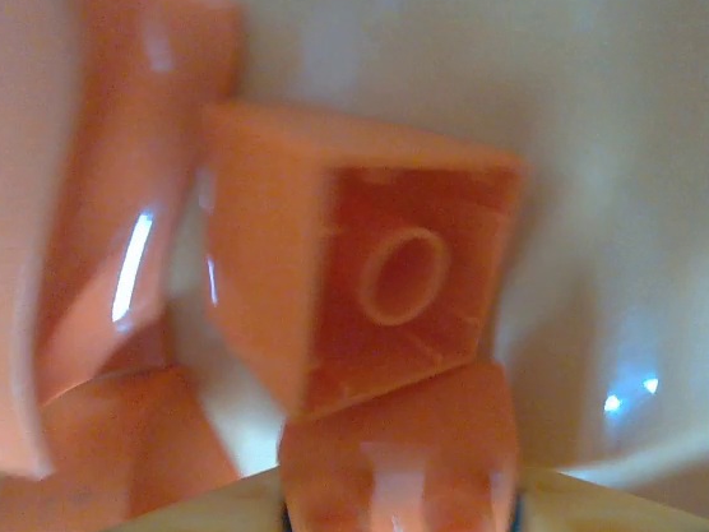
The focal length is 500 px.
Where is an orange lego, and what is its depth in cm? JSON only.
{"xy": [360, 230], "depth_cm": 6.0}
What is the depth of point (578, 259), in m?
0.078
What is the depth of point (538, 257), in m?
0.079
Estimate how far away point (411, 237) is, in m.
0.065
